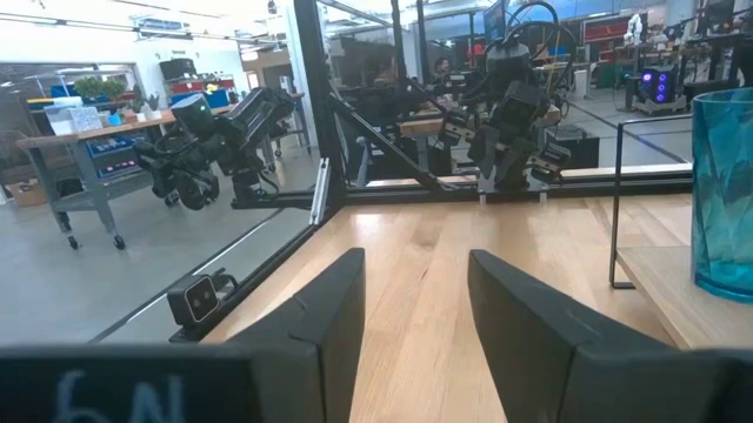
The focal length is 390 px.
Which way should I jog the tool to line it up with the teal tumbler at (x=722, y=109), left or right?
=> Going by the photo, right.
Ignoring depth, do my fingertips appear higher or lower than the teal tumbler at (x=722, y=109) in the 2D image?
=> In the 2D image, the fingertips appear lower than the teal tumbler at (x=722, y=109).
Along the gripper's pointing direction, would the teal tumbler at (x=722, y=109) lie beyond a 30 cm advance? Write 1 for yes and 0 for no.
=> 0
